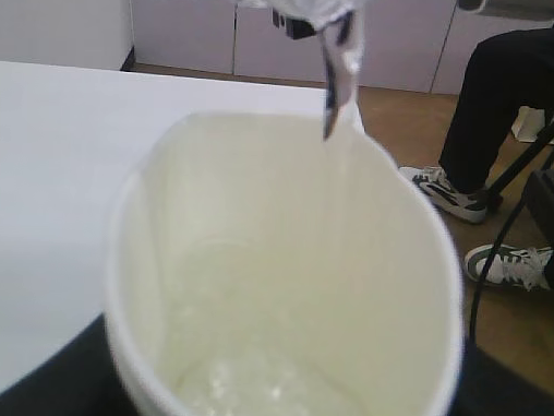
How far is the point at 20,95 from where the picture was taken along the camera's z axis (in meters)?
0.441

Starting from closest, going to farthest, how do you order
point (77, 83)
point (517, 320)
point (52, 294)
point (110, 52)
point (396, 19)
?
1. point (52, 294)
2. point (77, 83)
3. point (517, 320)
4. point (110, 52)
5. point (396, 19)

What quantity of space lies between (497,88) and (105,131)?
0.996 m

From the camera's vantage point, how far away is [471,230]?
1.471 m

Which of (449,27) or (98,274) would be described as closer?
(98,274)

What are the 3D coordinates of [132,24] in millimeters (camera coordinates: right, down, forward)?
(-488, -619, 1772)

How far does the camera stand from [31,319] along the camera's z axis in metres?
0.272

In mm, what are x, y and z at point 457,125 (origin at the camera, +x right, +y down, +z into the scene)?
(432, -200, 1299)

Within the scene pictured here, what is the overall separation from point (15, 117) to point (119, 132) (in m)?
0.084

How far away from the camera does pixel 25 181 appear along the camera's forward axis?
355mm

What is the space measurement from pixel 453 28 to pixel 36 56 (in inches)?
56.02

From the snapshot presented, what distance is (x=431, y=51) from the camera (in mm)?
1945

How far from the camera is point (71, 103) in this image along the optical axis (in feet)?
1.442

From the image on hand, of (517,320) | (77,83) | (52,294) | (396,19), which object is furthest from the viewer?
(396,19)

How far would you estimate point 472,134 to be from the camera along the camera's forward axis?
50.20 inches

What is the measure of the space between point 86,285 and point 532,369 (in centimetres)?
109.2

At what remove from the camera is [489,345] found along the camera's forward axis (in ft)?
3.864

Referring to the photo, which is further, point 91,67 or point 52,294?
point 91,67

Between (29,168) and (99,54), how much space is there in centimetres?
121.0

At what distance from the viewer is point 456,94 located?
6.771ft

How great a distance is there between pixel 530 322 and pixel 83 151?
1143mm

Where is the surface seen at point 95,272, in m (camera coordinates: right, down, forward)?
(-0.102, 0.036, 0.300)

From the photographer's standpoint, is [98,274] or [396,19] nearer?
[98,274]
